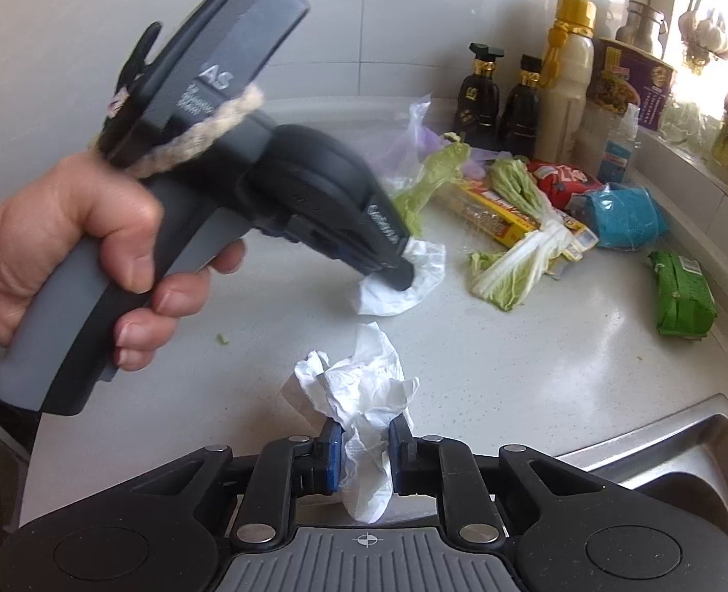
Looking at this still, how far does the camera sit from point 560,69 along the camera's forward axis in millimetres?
366

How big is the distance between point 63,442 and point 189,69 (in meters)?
0.21

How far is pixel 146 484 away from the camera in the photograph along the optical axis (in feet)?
0.21

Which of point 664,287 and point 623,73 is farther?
point 623,73

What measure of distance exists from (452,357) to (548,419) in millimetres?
71

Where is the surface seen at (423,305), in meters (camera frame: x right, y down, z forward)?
(0.041, 0.007, 0.263)

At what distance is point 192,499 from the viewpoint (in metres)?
0.06

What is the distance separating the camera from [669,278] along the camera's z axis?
260mm

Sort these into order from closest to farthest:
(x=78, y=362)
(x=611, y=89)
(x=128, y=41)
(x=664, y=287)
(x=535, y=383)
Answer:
(x=78, y=362), (x=535, y=383), (x=664, y=287), (x=128, y=41), (x=611, y=89)

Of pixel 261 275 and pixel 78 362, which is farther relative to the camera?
pixel 261 275

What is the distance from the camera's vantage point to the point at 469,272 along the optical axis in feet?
0.96

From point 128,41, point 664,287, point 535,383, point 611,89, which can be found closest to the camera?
point 535,383

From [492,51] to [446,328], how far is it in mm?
346

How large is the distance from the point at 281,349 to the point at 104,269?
0.426 ft

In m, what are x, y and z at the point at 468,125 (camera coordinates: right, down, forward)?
(0.128, -0.214, 0.435)

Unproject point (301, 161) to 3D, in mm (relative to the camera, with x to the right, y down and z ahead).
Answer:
(-20, -43, 117)

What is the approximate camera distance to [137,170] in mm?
108

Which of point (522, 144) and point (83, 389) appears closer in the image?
point (83, 389)

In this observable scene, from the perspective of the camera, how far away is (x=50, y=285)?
103mm

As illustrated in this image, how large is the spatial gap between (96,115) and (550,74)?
576mm

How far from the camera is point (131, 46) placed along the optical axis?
0.33m

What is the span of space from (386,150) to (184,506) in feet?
1.12

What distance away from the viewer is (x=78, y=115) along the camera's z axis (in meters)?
0.37
